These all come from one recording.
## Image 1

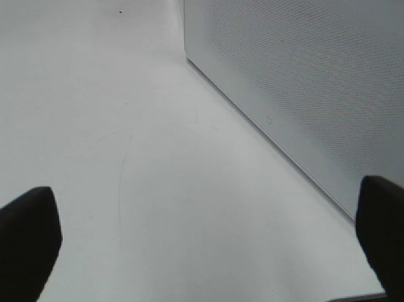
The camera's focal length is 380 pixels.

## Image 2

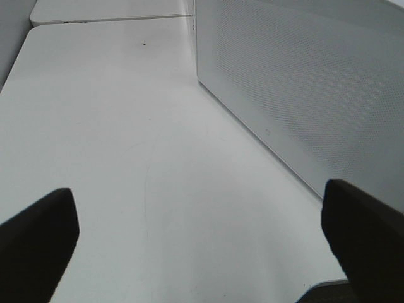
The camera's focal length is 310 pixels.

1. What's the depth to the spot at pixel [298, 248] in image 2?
about 36.1 cm
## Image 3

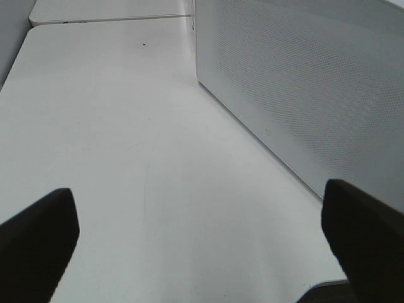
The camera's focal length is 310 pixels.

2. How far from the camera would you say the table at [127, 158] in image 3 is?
about 45.0 cm
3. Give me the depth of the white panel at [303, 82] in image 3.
about 33.5 cm
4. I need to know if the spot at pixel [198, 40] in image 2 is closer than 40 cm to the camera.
nope
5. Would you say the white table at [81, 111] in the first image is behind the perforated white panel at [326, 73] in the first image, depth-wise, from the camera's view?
yep
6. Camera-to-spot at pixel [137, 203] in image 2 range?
about 40.2 cm
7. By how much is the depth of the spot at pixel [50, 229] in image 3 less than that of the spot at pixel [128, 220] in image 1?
29.1 cm
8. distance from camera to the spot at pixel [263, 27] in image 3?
about 35.2 cm
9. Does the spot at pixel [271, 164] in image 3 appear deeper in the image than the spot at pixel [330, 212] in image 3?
yep
